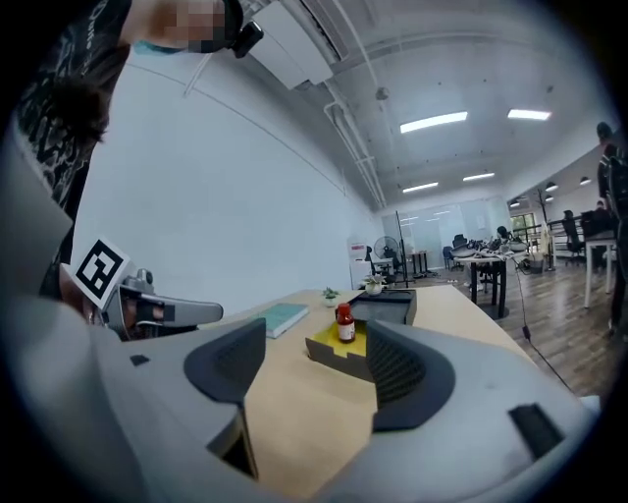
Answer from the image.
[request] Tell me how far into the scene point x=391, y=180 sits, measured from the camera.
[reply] 488.5 centimeters
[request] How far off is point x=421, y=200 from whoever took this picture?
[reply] 463.3 centimeters
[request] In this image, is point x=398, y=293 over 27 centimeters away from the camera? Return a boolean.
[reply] true
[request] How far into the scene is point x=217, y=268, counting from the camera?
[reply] 68.5 centimeters
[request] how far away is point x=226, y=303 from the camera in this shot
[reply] 68.7 centimeters
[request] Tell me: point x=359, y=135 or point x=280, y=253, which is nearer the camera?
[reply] point x=280, y=253
